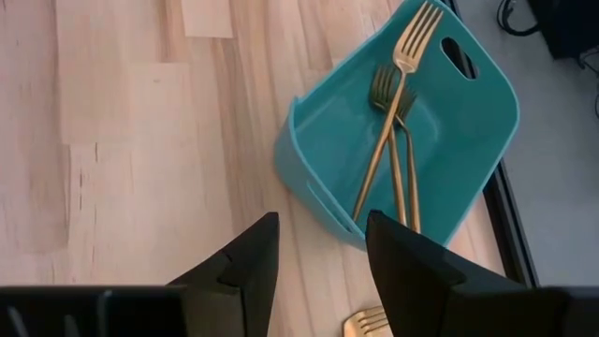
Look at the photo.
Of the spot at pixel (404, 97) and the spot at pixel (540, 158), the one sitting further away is the spot at pixel (540, 158).
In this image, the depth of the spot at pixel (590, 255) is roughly 5 feet.
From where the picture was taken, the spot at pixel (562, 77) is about 6 feet away.
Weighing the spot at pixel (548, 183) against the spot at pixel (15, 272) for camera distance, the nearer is the spot at pixel (15, 272).
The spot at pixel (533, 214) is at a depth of 5 feet.
